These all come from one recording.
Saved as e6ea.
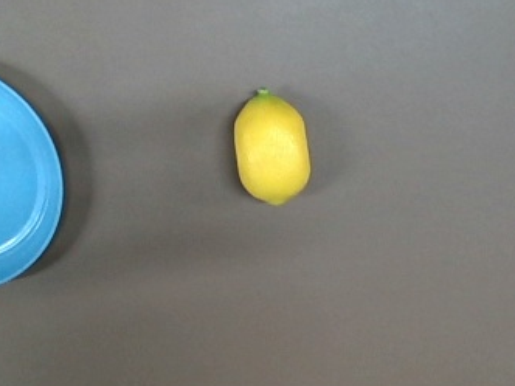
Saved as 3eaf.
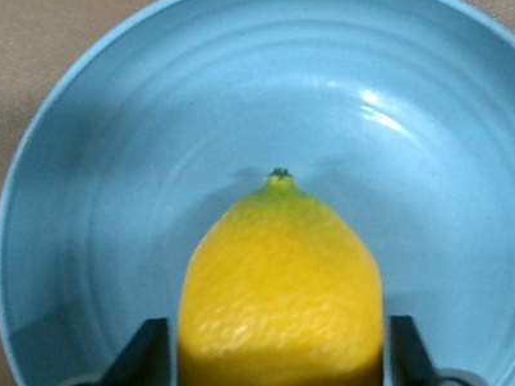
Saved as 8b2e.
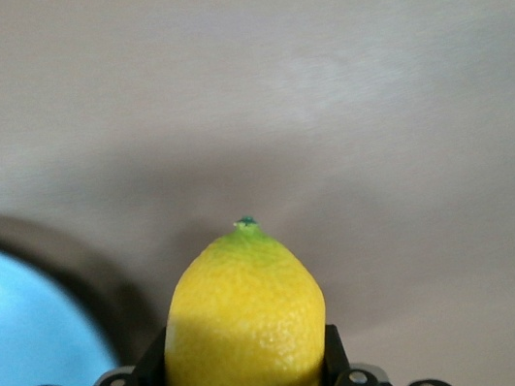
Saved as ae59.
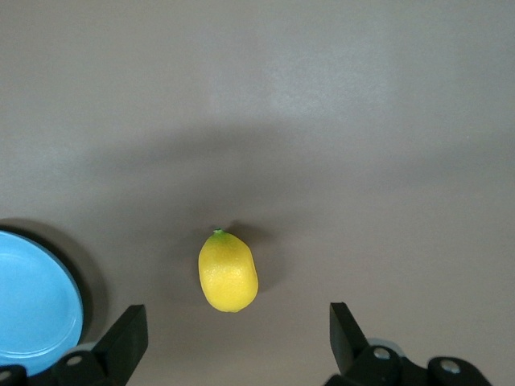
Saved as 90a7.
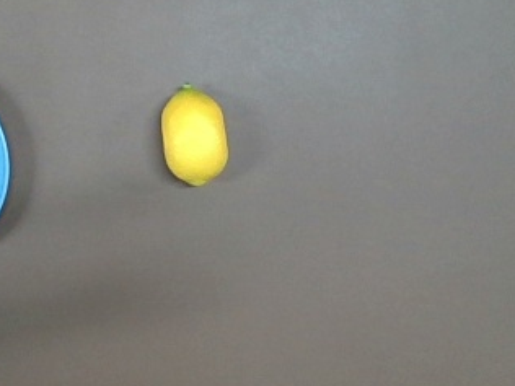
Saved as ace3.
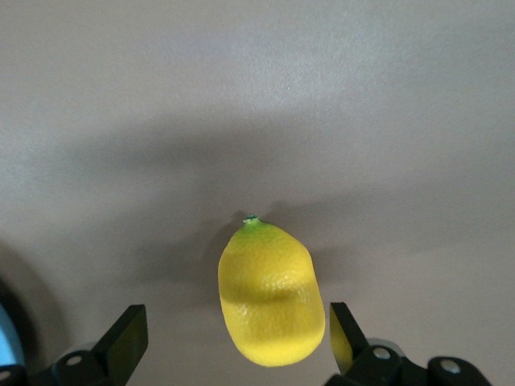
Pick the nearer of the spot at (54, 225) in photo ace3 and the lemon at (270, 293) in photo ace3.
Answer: The lemon at (270, 293) in photo ace3
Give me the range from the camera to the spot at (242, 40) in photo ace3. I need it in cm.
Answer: About 18.3 centimetres
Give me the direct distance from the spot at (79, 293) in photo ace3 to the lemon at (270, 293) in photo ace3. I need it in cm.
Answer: About 15.3 centimetres
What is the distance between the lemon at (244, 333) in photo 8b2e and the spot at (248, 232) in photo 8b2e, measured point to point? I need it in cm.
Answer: About 4.4 centimetres
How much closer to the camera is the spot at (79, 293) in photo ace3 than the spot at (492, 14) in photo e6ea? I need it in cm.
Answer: 26.8 centimetres
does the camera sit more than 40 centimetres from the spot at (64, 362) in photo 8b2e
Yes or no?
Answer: No
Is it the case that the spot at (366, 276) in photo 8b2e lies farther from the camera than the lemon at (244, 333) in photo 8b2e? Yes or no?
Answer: Yes
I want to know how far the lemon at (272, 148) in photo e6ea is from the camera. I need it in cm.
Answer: About 46.1 centimetres
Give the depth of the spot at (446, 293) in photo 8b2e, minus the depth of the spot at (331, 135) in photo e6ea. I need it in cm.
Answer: -30.5 centimetres
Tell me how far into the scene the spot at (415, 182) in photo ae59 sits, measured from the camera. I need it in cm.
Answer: About 34.8 centimetres
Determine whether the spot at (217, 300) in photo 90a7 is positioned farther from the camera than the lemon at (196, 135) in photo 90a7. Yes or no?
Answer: Yes
